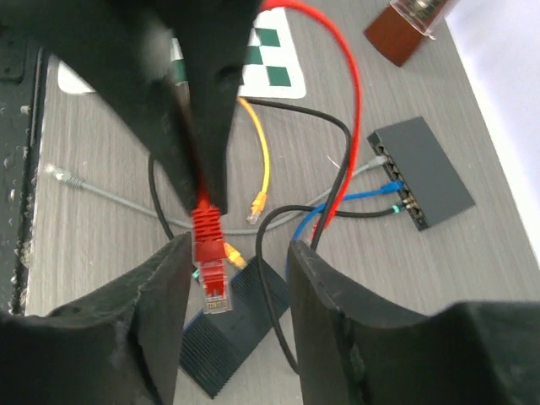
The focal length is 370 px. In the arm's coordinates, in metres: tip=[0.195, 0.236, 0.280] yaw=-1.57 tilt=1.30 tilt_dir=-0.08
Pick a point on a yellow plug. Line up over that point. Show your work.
Yellow plug: pixel (260, 202)
Going straight down, the gripper lands at: (168, 315)
Offset right in the picture ≈ 0.098 m
Offset up in the picture ≈ 0.138 m
Picture right, in the arm's axes = (cos(yaw), sin(yaw)) = (cos(-1.57), sin(-1.57)) = (0.001, -1.000)
Picture up, in the arm's axes = (-sin(yaw), cos(yaw)) = (1.000, 0.001)
Move = offset right × picture right + offset up × picture up = 0.098 × (0.001, -1.000) + 0.138 × (1.000, 0.001) = (0.138, -0.098) m
Goal = tip + move = (0.195, 0.236) + (0.138, -0.098) = (0.333, 0.138) m
Length of the move = √(0.138² + (-0.098)²) = 0.169 m
Lined up to begin with (within 0.02 m)? 0.169 ≥ 0.02, so no
